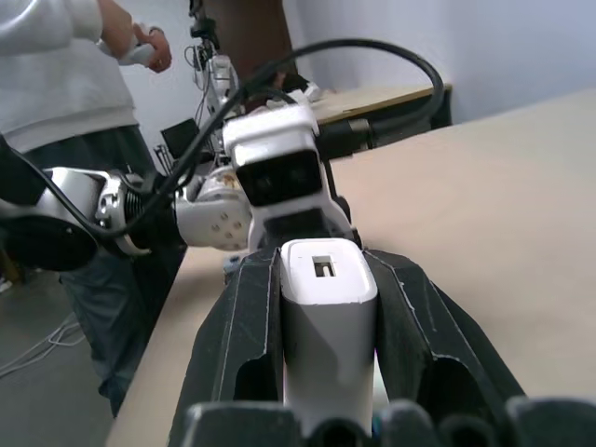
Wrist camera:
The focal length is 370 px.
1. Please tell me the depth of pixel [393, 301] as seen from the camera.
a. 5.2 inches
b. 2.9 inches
b. 2.9 inches
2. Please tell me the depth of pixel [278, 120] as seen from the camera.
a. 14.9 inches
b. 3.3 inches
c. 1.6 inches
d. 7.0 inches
d. 7.0 inches
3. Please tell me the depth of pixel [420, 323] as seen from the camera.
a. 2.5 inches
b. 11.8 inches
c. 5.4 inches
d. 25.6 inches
a. 2.5 inches
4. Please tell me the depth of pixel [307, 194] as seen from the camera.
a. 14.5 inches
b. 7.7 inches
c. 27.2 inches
b. 7.7 inches
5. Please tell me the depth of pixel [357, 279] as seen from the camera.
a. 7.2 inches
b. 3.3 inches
b. 3.3 inches
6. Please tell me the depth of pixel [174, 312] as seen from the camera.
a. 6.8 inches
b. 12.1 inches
b. 12.1 inches
